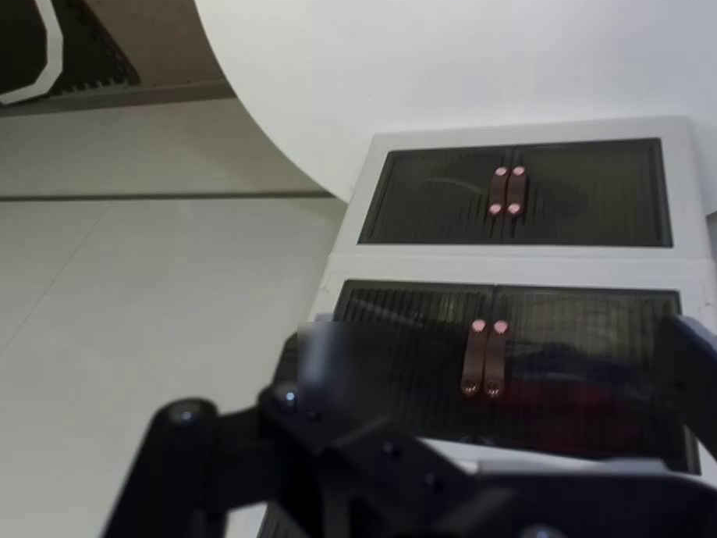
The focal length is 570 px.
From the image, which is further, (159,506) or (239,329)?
(239,329)

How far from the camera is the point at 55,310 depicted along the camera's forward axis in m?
1.34

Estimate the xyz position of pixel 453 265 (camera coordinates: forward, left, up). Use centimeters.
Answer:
(69.2, -11.6, 0.5)

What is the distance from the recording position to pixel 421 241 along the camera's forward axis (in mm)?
742

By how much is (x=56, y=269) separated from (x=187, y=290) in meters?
0.43

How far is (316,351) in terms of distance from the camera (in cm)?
13.6

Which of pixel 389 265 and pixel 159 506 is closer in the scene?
pixel 159 506

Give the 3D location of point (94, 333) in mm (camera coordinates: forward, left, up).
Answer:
(1255, 562, -137)

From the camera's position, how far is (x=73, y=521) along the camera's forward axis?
0.98 m

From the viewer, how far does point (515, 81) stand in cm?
79.2

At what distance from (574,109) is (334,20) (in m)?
0.36

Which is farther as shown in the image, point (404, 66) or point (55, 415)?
point (55, 415)

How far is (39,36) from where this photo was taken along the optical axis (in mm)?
1870

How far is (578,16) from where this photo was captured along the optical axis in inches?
27.63

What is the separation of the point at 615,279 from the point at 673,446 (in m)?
0.19

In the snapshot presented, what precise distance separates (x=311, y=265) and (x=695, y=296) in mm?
736

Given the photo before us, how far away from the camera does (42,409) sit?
3.809 feet
